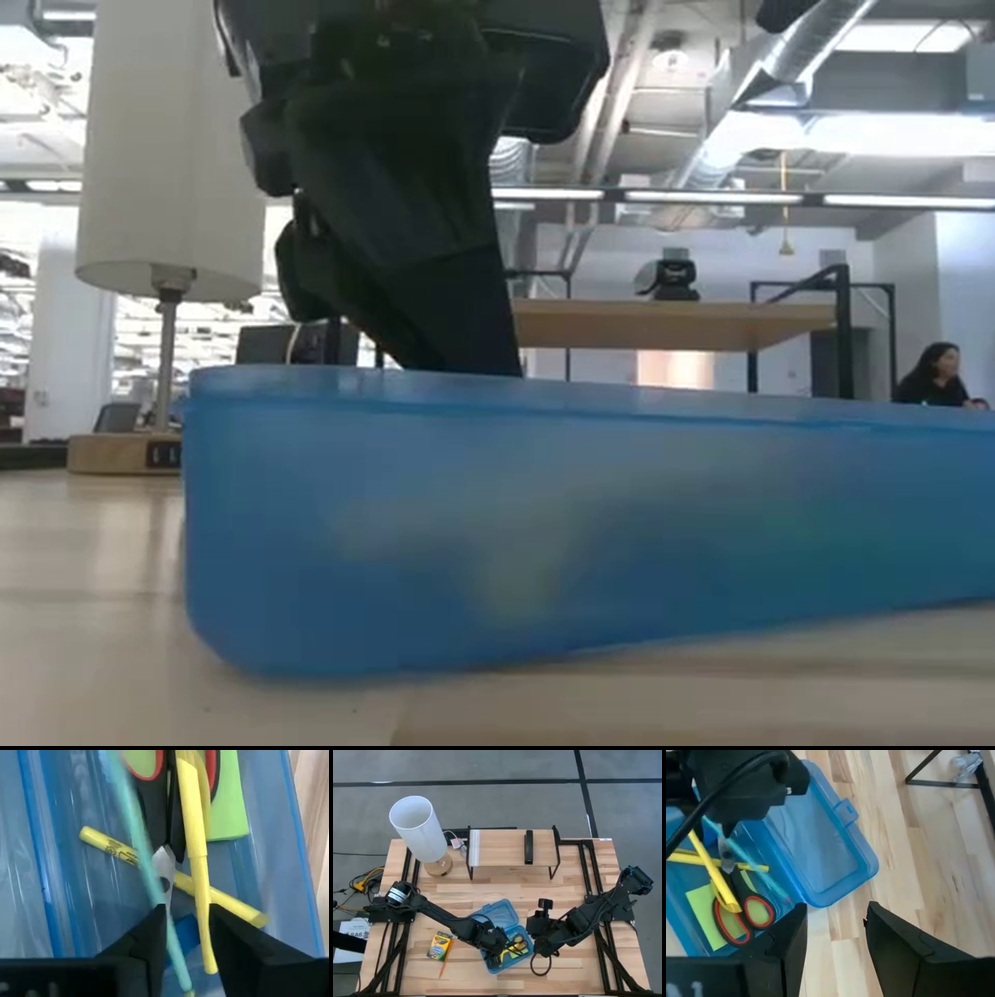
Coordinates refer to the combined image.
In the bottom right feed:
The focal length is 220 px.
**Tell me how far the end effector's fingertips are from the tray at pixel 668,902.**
0.241 metres

